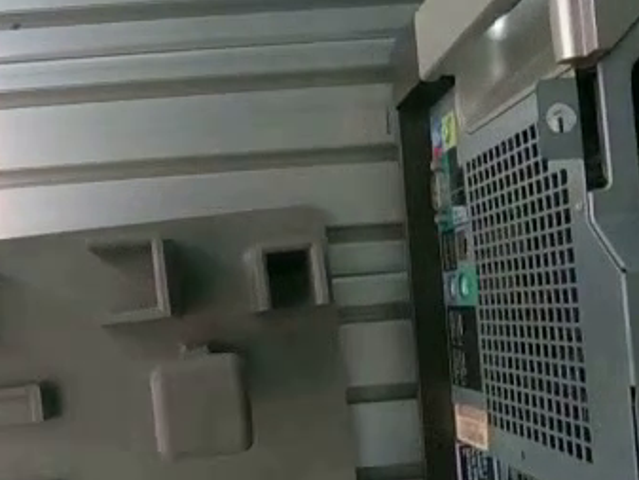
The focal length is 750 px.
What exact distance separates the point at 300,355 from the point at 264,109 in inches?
4.84

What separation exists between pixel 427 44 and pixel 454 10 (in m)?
0.033

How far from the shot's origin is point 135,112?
1.206 ft

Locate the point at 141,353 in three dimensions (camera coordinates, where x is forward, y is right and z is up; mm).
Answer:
(349, -85, -54)

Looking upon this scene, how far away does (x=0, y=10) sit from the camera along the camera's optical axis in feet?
1.189

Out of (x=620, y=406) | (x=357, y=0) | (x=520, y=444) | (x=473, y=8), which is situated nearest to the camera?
(x=620, y=406)

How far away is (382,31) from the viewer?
0.390 m

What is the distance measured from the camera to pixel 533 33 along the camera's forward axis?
0.853 ft

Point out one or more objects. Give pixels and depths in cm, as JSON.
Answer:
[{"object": "grey fixture plate", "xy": [241, 291], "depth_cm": 35.9}]

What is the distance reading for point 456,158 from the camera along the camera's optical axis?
340 millimetres

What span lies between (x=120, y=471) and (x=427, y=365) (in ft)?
0.505

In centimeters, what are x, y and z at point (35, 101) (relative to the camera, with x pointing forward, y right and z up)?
(36.2, -14.1, 6.9)

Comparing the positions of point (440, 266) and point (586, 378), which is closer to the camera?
point (586, 378)

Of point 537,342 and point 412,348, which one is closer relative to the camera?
point 537,342

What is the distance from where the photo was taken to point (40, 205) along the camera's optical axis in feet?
1.166

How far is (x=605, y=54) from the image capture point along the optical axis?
238mm

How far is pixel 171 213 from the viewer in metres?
0.365

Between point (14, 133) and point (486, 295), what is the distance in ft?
0.766
